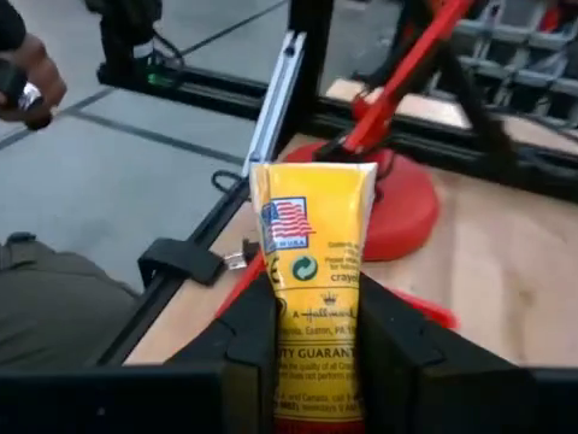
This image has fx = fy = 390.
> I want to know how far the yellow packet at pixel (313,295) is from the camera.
8.6 centimetres
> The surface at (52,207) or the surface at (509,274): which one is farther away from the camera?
The surface at (52,207)
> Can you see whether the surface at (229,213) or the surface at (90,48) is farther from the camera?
The surface at (90,48)
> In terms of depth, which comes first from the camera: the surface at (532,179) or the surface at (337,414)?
The surface at (337,414)
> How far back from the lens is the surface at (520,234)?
35.6 centimetres
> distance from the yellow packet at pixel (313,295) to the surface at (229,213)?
25.0 centimetres
